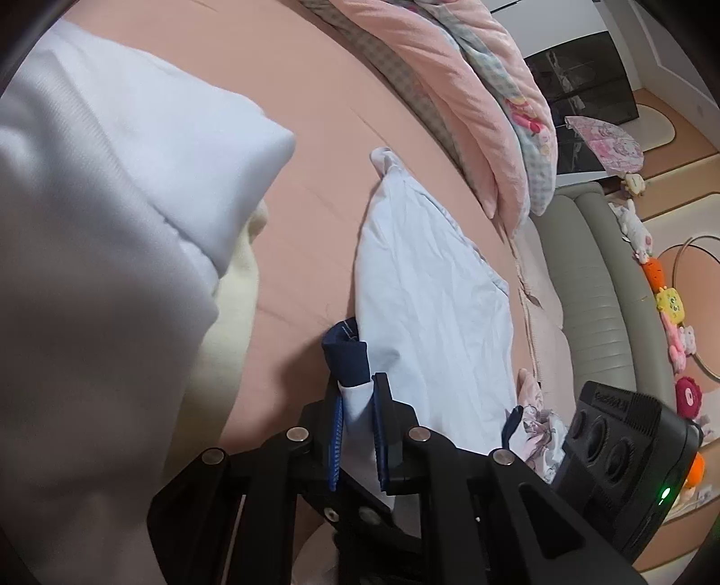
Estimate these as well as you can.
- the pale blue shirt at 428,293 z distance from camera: 27.5 cm
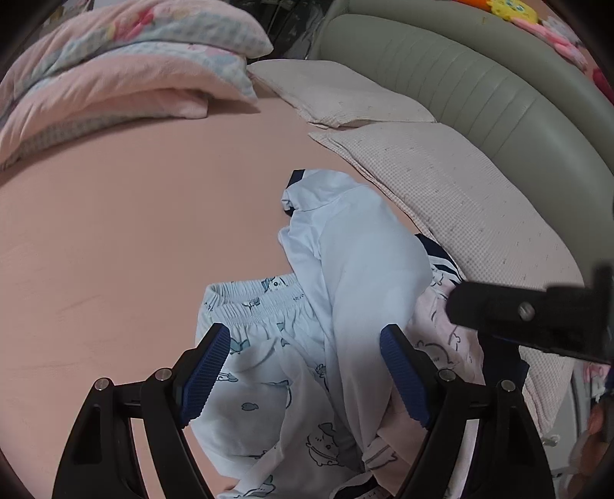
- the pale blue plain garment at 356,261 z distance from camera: 17.9 cm
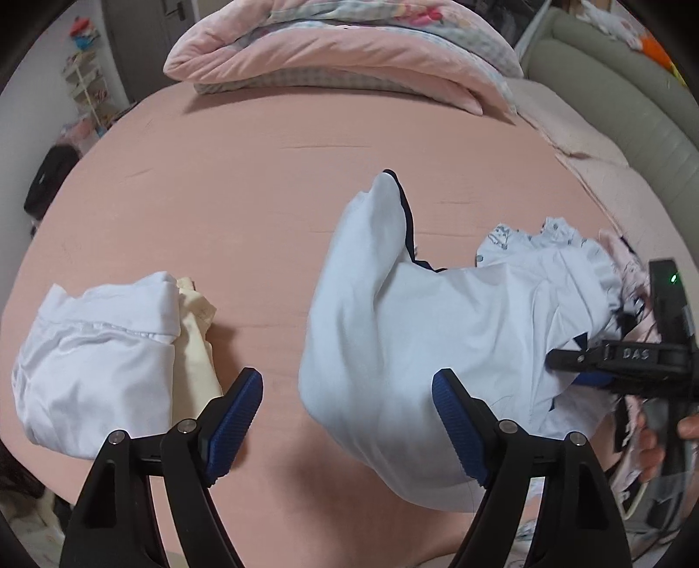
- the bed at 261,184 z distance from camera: 36.1 cm
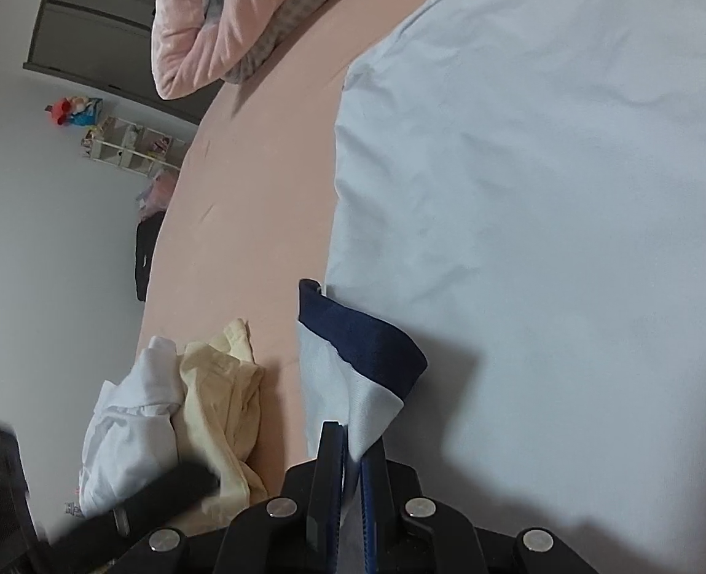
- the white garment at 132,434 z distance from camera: 20.2 cm
